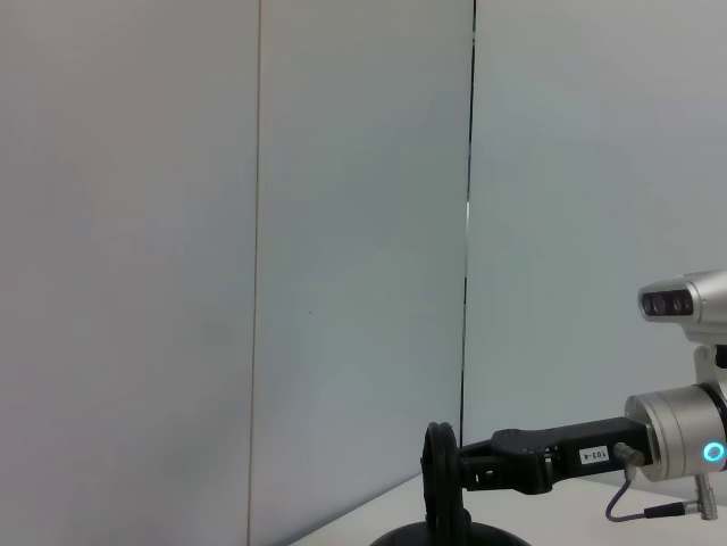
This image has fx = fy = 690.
The surface at (331, 280) is how far from the camera? Use cm. Return JSON.

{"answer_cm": 69.4}

Looking at this photo, what's the depth of the surface at (247, 275)? Use cm. Return JSON.

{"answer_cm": 59.2}

Which is farther out, the surface at (286, 58) or the surface at (26, 377)? Return JSON.

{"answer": "surface at (286, 58)"}

Which of the surface at (243, 275) or the surface at (81, 75) is the shorter distance from the camera? Return JSON.

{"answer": "surface at (81, 75)"}

Is the camera more than 30 cm away from the surface at (49, 366)? Return JSON.

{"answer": true}

What's the as-the-crow-flies distance from the surface at (26, 377) to the surface at (247, 275)? Use cm. Return JSON.

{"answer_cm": 20.2}

Can you measure the surface at (243, 275) to the surface at (81, 75)? Use cm. Return JSON.

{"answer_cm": 20.4}

